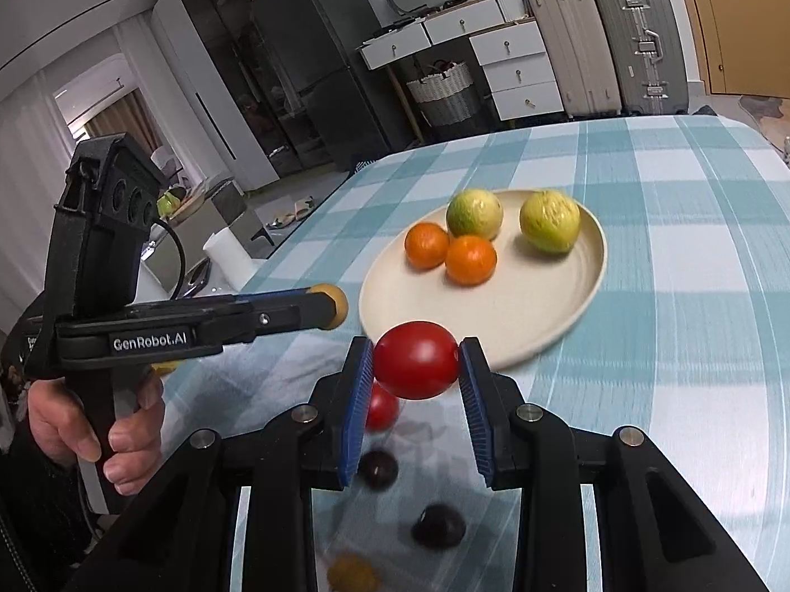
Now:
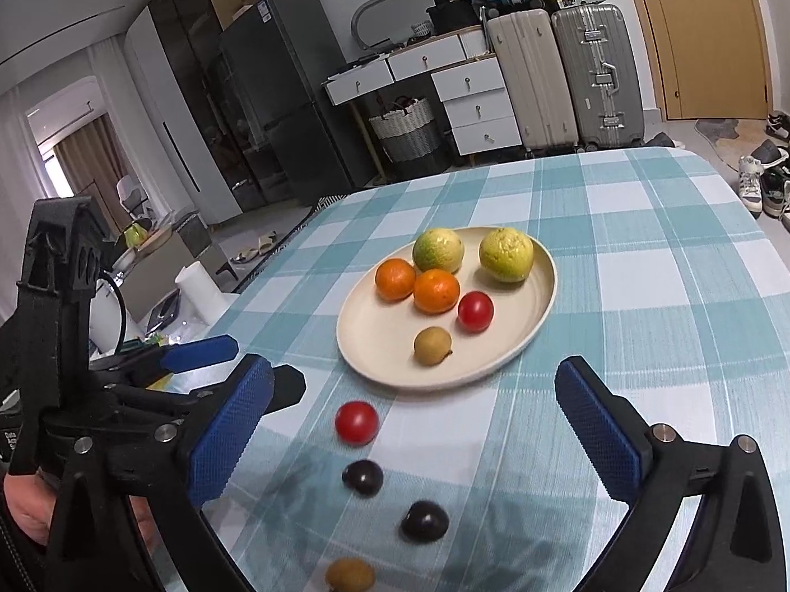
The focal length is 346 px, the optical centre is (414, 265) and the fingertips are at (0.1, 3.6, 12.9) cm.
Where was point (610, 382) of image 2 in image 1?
[662, 375]
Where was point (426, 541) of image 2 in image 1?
[439, 548]
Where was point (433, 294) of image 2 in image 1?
[467, 263]
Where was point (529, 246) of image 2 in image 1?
[576, 211]
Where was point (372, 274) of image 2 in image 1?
[401, 238]
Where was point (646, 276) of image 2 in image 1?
[702, 254]
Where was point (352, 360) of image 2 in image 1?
[374, 334]
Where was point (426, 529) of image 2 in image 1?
[439, 535]
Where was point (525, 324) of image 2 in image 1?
[569, 302]
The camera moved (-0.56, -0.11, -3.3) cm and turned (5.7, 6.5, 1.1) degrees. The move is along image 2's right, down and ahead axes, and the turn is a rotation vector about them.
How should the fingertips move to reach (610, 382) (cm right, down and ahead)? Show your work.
Match in image 1: (662, 375)
Lens distortion: too large to triangulate
Depth ≈ 20.0 cm
Right of the camera ≈ 13.5 cm
Down from the camera ≈ 8.1 cm
From the fingertips = (right, down, depth) - fingertips = (13.5, 8.1, 20.0) - (0.1, 3.6, 12.9) = (13.4, 4.5, 7.1) cm
Would closing now pinch that exact spot? no
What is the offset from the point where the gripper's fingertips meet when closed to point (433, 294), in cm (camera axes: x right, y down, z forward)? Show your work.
Match in image 1: (467, 263)
Lens distortion: small
With the camera's turn undone = (467, 263) rotated by (-5.7, -6.5, -1.1) degrees = (428, 297)
Parallax in x = 428 - 433 = -5 px, too small to triangulate
Depth ≈ 30.3 cm
Right of the camera = (x - centre x) × depth / focal length = (433 - 414) × 30.3 / 346 = 1.7 cm
Down from the camera = (y - centre y) × depth / focal length = (294 - 265) × 30.3 / 346 = 2.5 cm
From the fingertips = (right, down, depth) - fingertips = (1.7, 2.5, 30.3) - (0.1, 3.6, 12.9) = (1.6, -1.1, 17.4) cm
Would closing now pinch that exact spot? no
